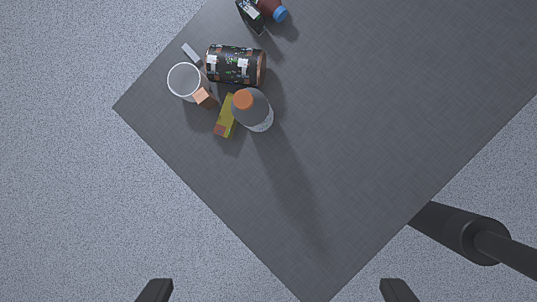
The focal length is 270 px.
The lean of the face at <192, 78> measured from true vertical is 90 degrees.
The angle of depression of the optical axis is 83 degrees.
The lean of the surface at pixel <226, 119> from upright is 90 degrees.
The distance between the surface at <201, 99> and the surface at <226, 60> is 3 inches.
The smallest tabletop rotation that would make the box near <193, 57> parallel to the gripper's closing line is 49 degrees.
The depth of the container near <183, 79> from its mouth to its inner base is 2 inches.
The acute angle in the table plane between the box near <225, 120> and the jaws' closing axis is 69 degrees.
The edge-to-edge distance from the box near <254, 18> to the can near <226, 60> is 2 inches.
